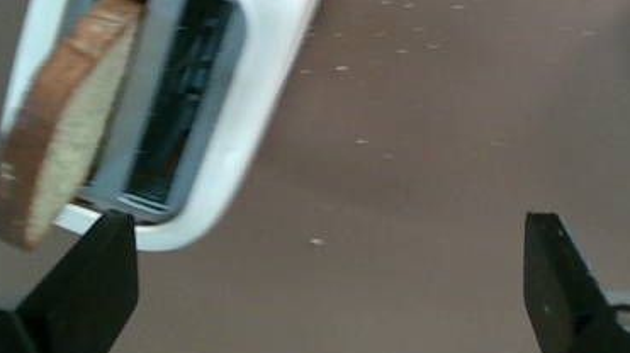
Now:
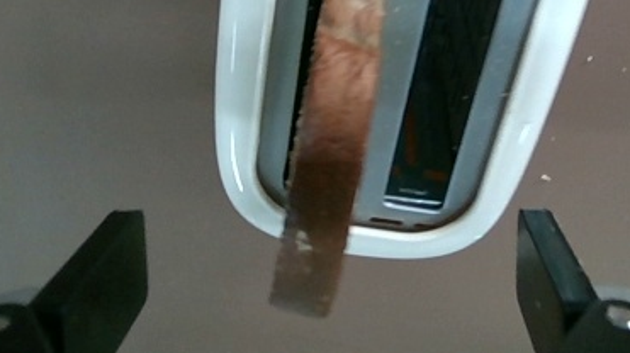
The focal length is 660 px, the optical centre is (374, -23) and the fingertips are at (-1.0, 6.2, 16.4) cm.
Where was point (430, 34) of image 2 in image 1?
[178, 74]
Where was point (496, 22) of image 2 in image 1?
[212, 70]
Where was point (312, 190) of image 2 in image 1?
[18, 135]
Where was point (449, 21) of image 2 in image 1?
[191, 66]
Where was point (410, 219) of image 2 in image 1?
[138, 215]
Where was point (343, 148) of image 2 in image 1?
[45, 110]
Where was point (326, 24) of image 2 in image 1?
[70, 36]
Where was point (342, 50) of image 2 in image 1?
[71, 52]
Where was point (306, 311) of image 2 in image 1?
[7, 234]
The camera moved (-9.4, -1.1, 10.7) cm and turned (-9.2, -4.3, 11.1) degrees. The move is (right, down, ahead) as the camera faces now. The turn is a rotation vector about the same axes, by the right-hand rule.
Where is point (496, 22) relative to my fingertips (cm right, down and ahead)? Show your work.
In image 1: (212, 70)
Lens distortion: small
Corrected for the turn = (212, 70) rotated by (9.2, 4.3, -11.1) degrees = (275, -13)
Disparity in x = 275 − 496 = -221 px
Pixels from centre = 275 − 374 = -99 px
Depth = (focal length × move right − pixels from centre × move ahead) ÷ disparity = (660 × (-9.4) − (-99) × 10.7) ÷ (-221) = (-6204 − (-1059.3)) ÷ (-221) = -5144.7 ÷ (-221) = 23.3 cm
Right of the camera = (x − centre x) × depth ÷ focal length = (496 − 374) × 23.3 ÷ 660 = 4.3 cm
Down from the camera = (y − centre y) × depth ÷ focal length = (22 − (-23)) × 23.3 ÷ 660 = 1.6 cm
Offset = (right, down, depth) − fingertips = (4.3, 1.6, 23.3) − (-1.0, 6.2, 16.4) = (5.3, -4.6, 6.9) cm
Between the fingers? no
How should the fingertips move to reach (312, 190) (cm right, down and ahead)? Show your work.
In image 1: (18, 135)
Lens distortion: small
Corrected for the turn = (18, 135) rotated by (9.2, 4.3, -11.1) degrees = (114, 79)
Disparity in x = 114 − 312 = -198 px
Pixels from centre = 114 − 374 = -260 px
Depth = (focal length × move right − pixels from centre × move ahead) ÷ disparity = (660 × (-9.4) − (-260) × 10.7) ÷ (-198) = (-6204 − (-2782)) ÷ (-198) = -3422 ÷ (-198) = 17.3 cm
Right of the camera = (x − centre x) × depth ÷ focal length = (312 − 374) × 17.3 ÷ 660 = -1.6 cm
Down from the camera = (y − centre y) × depth ÷ focal length = (190 − (-23)) × 17.3 ÷ 660 = 5.6 cm
Offset = (right, down, depth) − fingertips = (-1.6, 5.6, 17.3) − (-1.0, 6.2, 16.4) = (-0.6, -0.6, 0.9) cm
Between the fingers? maybe
